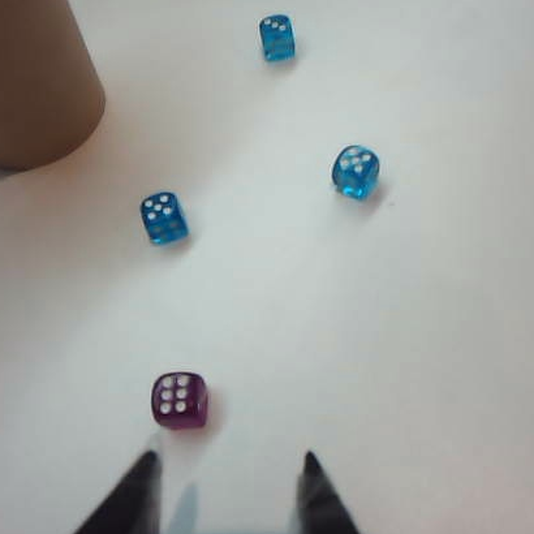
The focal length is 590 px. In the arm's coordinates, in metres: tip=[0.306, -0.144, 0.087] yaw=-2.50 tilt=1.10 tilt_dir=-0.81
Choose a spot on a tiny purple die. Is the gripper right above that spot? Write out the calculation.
Tiny purple die: at (180, 393)
Where the gripper would land: (301, 527)
Gap right in the image: about -0.028 m
Gap up in the image: about 0.030 m
Image right, in the arm's axes = (cos(yaw), sin(yaw)) = (cos(-2.50), sin(-2.50)) = (-0.801, -0.598)
Image up, in the arm's axes = (-sin(yaw), cos(yaw)) = (0.598, -0.801)
Move = gap right * image right + gap up * image up = -0.028 * (-0.801, -0.598) + 0.030 * (0.598, -0.801) = (0.040, -0.007) m
Goal = tip + move = (0.306, -0.144) + (0.040, -0.007) = (0.346, -0.151) m
Distance to move = sqrt(0.040^2 + (-0.007)^2) = 0.041 m
Lined up (within 0.02 m)? 0.041 >= 0.02, so no
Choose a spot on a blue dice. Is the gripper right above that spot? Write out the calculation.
Blue dice: at (357, 164)
Where the gripper would land: (301, 527)
Gap right in the image: about 0.020 m
Gap up in the image: about 0.097 m
Image right, in the arm's axes = (cos(yaw), sin(yaw)) = (cos(-2.50), sin(-2.50)) = (-0.801, -0.598)
Image up, in the arm's axes = (-sin(yaw), cos(yaw)) = (0.598, -0.801)
Move = gap right * image right + gap up * image up = 0.020 * (-0.801, -0.598) + 0.097 * (0.598, -0.801) = (0.042, -0.090) m
Goal = tip + move = (0.306, -0.144) + (0.042, -0.090) = (0.348, -0.234) m
Distance to move = sqrt(0.042^2 + (-0.090)^2) = 0.099 m
Lined up (within 0.02 m)? 0.099 >= 0.02, so no
